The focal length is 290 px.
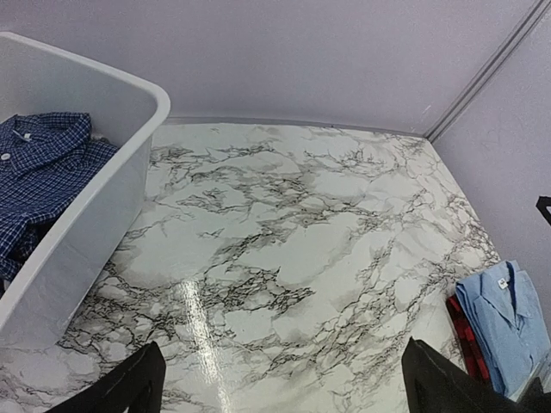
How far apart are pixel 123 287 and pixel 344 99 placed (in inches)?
21.20

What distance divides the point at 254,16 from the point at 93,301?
0.44 meters

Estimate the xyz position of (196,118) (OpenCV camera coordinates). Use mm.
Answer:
(-149, -166, 482)

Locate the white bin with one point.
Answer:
[103, 198]

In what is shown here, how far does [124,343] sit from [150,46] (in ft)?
1.29

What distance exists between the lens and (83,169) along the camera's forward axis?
0.794 ft

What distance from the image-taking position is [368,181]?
1.794 feet

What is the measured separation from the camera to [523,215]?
22.58 inches

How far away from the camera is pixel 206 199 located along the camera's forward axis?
0.40 metres

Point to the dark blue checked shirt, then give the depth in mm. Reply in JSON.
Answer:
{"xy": [39, 172], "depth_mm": 225}

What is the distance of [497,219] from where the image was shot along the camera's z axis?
0.65m

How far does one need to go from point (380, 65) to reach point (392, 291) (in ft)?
1.43

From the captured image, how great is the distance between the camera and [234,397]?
0.27 metres

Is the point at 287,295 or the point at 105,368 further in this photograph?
the point at 287,295

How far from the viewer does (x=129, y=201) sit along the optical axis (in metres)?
0.27

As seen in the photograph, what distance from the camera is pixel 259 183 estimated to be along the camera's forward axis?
44.7 centimetres

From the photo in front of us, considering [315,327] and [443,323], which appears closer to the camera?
[315,327]

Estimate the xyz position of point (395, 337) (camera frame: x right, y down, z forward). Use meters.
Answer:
(0.168, 0.184, 0.376)
